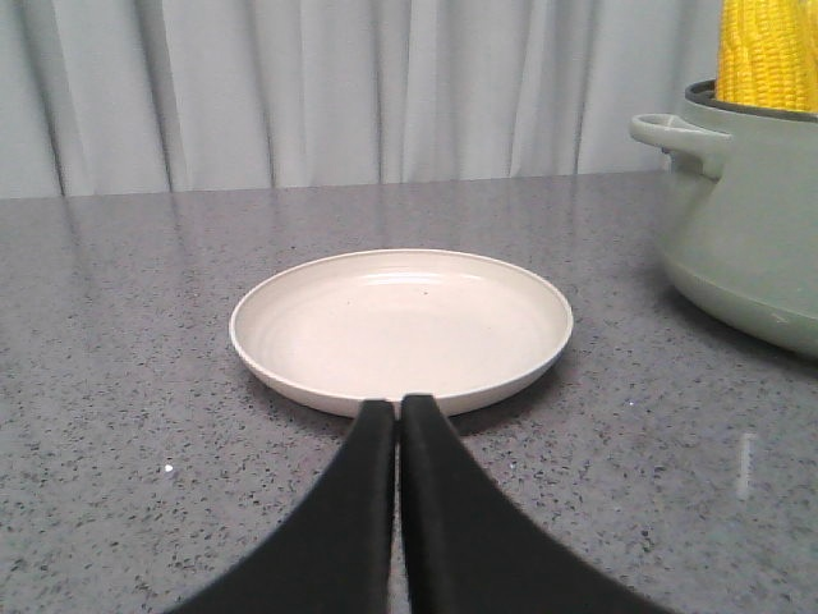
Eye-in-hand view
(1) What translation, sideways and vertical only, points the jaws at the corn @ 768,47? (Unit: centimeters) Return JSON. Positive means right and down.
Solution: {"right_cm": 22.2, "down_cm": -6.2}
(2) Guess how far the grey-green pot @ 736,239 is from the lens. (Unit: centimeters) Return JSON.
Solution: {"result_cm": 34.4}
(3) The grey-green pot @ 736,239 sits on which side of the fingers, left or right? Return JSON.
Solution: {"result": "right"}
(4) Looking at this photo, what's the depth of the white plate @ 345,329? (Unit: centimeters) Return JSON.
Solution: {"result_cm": 39.3}
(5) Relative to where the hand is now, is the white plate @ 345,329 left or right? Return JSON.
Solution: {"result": "left"}
